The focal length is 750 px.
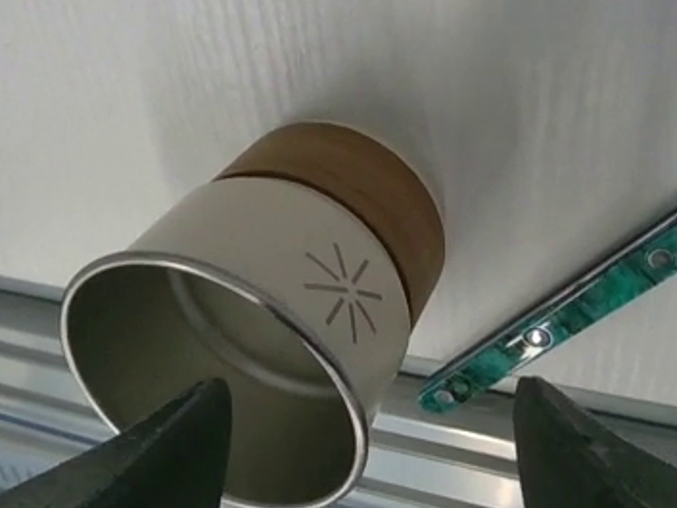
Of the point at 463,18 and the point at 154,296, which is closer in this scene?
the point at 463,18

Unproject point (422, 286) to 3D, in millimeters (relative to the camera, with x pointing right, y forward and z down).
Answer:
(23, 202, 9)

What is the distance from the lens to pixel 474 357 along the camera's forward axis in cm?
23.6

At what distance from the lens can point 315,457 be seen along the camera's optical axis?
19.3cm

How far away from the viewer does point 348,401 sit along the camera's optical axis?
0.16 metres

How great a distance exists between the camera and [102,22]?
0.750 ft

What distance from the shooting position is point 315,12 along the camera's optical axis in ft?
0.65

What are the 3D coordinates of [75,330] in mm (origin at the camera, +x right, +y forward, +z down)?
(-62, 182, 18)

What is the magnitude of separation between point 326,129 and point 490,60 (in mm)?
49

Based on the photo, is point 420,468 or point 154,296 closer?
point 154,296

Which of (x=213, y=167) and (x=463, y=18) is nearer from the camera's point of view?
(x=463, y=18)

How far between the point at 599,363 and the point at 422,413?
0.07 meters

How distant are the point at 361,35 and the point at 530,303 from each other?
0.09m

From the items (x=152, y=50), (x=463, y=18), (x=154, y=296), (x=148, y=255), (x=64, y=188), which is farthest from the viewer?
(x=64, y=188)

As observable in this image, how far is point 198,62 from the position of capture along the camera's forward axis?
8.79 inches

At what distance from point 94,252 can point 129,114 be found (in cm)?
7.0

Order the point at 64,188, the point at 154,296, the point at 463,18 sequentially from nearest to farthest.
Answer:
the point at 463,18 < the point at 154,296 < the point at 64,188

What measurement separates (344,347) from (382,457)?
14.6cm

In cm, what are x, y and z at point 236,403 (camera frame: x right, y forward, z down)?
(-2.9, 21.6, 4.3)

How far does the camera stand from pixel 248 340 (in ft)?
0.73

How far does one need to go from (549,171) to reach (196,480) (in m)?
0.13

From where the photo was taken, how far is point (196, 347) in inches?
8.64

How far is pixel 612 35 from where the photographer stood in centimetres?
17.1
